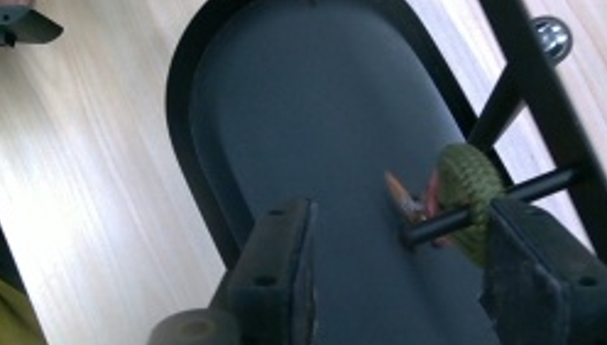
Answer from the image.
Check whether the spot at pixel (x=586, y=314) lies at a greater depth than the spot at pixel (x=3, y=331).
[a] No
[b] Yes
[a]
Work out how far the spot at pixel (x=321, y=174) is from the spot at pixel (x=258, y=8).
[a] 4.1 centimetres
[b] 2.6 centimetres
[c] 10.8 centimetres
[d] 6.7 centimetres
[c]
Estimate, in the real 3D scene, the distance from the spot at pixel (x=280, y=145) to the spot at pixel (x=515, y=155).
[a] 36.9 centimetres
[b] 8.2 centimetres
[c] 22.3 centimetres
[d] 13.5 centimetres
[d]
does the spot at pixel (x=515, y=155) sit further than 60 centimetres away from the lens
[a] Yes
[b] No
[b]
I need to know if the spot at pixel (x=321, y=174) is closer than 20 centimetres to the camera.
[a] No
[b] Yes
[a]
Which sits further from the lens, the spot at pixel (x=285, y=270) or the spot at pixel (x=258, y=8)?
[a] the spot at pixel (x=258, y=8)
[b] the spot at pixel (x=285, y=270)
[a]
